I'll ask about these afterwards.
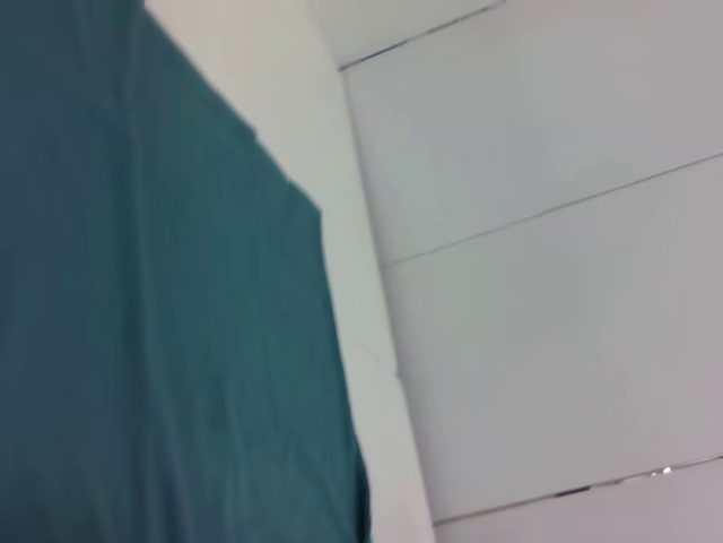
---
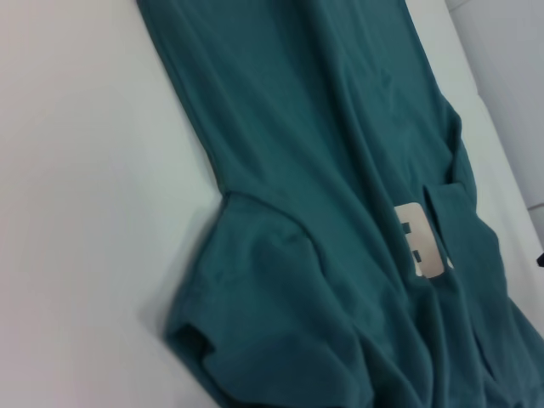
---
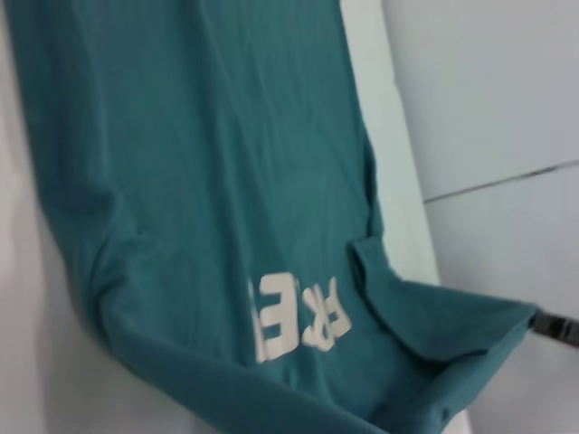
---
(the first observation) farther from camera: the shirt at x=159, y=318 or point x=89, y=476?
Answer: shirt at x=159, y=318
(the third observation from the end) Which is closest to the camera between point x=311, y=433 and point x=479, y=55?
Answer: point x=311, y=433
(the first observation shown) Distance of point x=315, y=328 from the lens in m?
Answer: 0.675
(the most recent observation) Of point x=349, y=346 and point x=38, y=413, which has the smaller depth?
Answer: point x=38, y=413
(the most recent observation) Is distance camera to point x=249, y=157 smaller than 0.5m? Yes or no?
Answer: yes
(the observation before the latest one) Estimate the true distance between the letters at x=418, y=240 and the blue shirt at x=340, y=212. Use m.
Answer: 0.076
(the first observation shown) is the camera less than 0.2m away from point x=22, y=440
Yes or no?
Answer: no
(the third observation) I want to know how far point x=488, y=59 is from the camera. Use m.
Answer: 0.913
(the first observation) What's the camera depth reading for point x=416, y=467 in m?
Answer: 0.911
